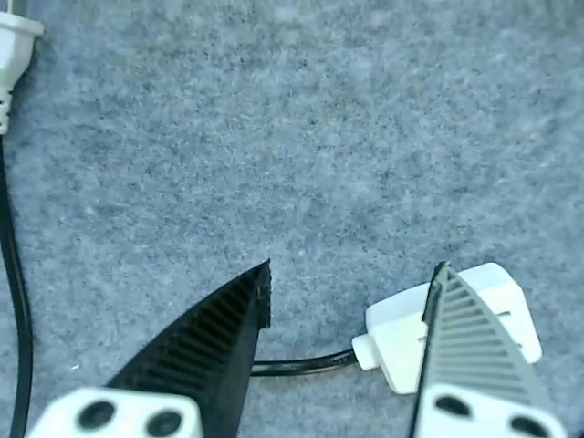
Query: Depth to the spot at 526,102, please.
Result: 12.6 centimeters
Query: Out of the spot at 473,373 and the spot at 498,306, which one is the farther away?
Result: The spot at 498,306
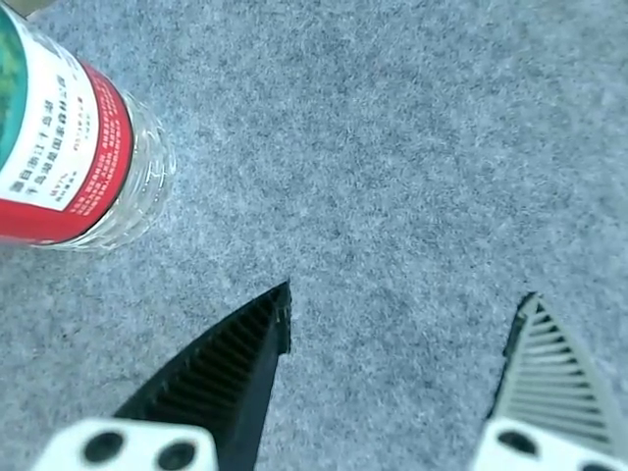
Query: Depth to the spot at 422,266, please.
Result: 15.7 centimeters
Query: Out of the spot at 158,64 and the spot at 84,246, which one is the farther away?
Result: The spot at 158,64
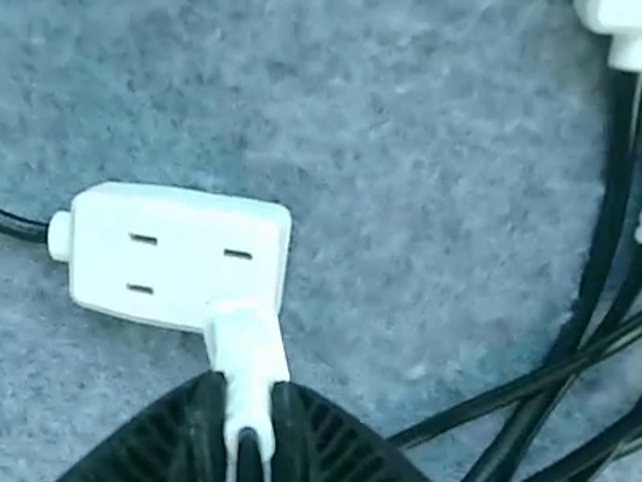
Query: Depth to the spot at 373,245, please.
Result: 17.6 centimeters
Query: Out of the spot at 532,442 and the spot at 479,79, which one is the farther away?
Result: The spot at 532,442
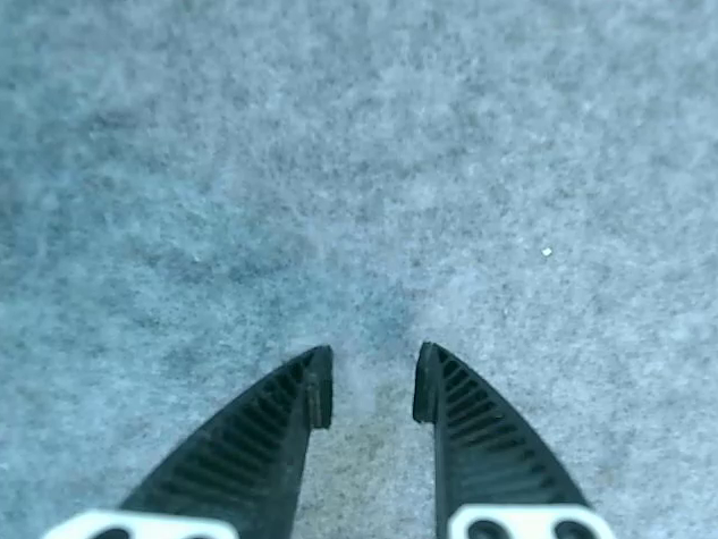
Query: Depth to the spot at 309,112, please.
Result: 11.2 centimeters
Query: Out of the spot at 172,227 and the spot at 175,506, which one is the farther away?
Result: The spot at 172,227
